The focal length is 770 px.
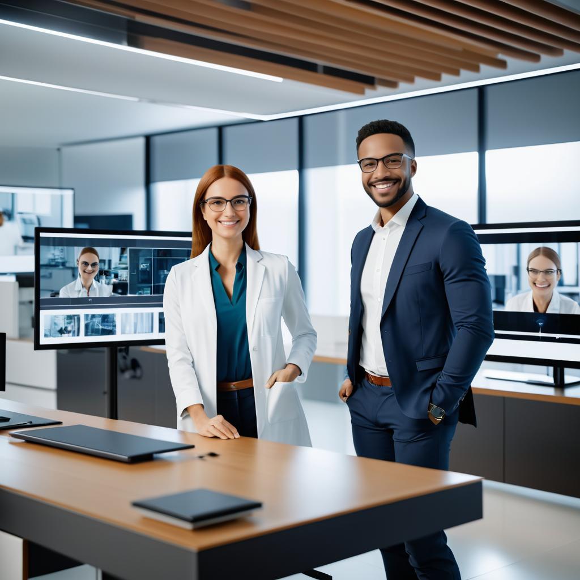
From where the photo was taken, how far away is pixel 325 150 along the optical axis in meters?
8.37

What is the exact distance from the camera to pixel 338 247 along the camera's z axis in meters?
8.31

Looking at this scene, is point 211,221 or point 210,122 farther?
point 210,122

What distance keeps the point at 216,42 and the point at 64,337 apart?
255 centimetres

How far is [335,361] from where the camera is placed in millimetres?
5004

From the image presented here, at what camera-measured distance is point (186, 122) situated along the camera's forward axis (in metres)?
9.27

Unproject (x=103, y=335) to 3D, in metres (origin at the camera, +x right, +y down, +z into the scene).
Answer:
(-0.90, 0.22, 3.73)

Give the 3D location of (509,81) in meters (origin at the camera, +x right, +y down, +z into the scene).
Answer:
(1.89, -1.80, 6.68)

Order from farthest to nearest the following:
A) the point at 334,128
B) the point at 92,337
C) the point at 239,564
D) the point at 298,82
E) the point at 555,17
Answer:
the point at 334,128, the point at 298,82, the point at 555,17, the point at 92,337, the point at 239,564

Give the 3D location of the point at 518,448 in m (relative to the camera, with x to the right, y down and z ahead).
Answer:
(1.27, 0.88, 4.29)

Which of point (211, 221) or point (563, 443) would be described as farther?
point (563, 443)

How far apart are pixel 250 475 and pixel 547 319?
2.86m

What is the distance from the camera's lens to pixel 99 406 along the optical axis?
5.69 meters

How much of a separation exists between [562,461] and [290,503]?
3.04 meters

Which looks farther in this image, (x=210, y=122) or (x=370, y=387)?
(x=210, y=122)

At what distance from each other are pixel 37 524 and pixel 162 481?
0.27m

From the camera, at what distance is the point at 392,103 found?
7.57m

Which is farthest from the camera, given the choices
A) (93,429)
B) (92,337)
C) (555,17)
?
(555,17)

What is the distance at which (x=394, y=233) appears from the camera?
97.8 inches

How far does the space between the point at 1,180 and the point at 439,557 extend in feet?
32.7

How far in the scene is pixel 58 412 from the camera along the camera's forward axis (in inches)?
104

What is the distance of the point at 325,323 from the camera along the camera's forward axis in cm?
782

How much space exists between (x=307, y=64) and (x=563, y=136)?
2193mm
